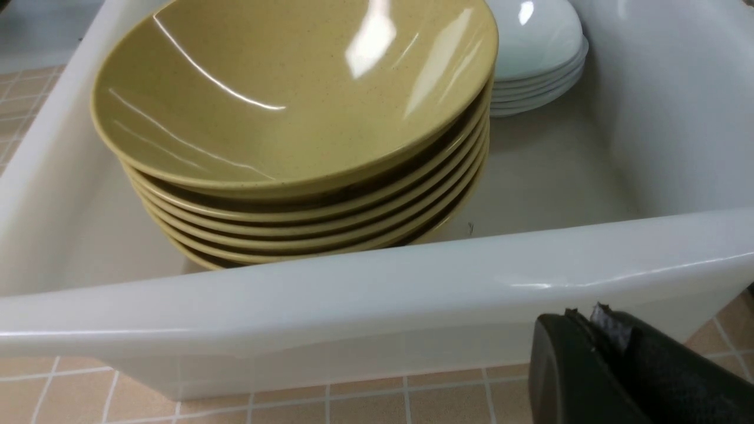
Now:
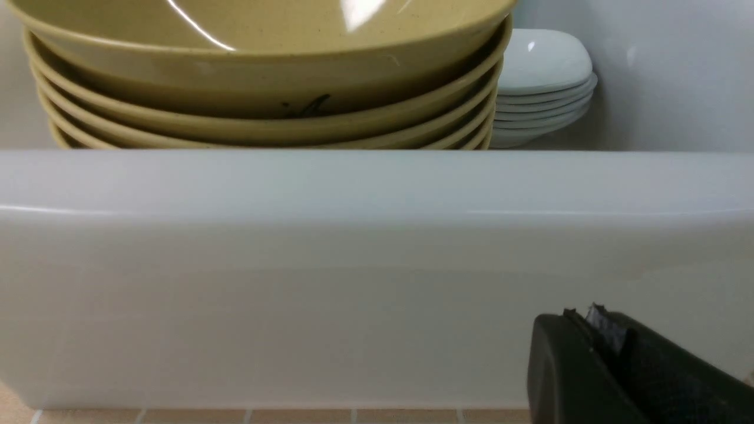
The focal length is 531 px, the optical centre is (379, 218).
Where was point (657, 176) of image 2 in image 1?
[590, 247]
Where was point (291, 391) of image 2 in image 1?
[357, 372]
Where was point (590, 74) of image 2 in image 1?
[581, 43]
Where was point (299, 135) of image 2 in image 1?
[338, 213]
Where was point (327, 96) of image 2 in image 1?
[354, 185]
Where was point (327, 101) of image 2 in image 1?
[354, 187]
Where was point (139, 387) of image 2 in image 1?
[249, 382]
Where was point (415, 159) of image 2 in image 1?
[423, 251]
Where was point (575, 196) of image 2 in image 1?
[532, 272]
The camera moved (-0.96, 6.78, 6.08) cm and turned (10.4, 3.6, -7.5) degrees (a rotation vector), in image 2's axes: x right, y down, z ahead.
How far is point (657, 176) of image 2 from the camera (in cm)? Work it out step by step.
In image 1: (590, 247)
Lens distortion: small
Without the rotation = (590, 247) rotated by (-10.4, -3.6, 7.5) degrees = (546, 369)
Parallax in y = 369 - 176 = 193 px
Pixels from centre = 369 - 218 = 151 px
Depth = (focal length * move down - pixels from centre * move ahead) / parallax = (531 * 6.78 - 151 * 6.08) / 193 = (3600.18 - 918.08) / 193 = 2682.1 / 193 = 13.9 cm
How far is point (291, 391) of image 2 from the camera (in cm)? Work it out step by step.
In image 1: (357, 372)
Lens distortion: small
Without the rotation = (357, 372) rotated by (-10.4, -3.6, 7.5) degrees = (292, 478)
Parallax in y = 478 - 391 = 87 px
Pixels from centre = 478 - 218 = 260 px
Depth = (focal length * move down - pixels from centre * move ahead) / parallax = (531 * 6.78 - 260 * 6.08) / 87 = (3600.18 - 1580.8) / 87 = 2019.38 / 87 = 23.2 cm
